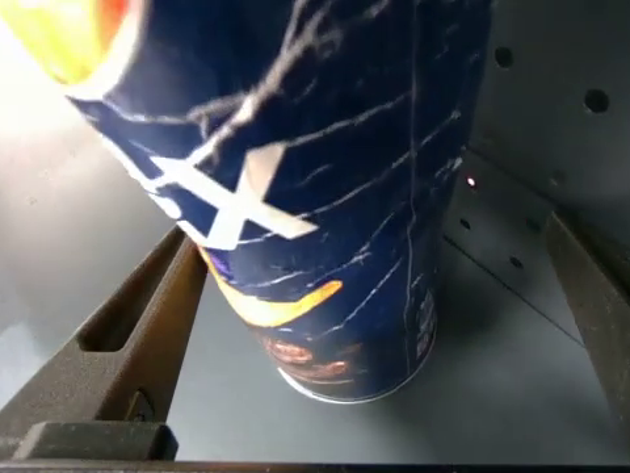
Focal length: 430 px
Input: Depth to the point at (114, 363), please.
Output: 7.6 centimetres
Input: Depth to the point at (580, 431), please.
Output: 13.5 centimetres
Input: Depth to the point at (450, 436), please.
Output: 14.4 centimetres
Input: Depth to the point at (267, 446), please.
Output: 15.8 centimetres
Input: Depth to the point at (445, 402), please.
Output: 15.0 centimetres
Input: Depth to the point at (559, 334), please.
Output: 14.9 centimetres
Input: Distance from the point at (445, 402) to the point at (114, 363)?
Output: 11.7 centimetres
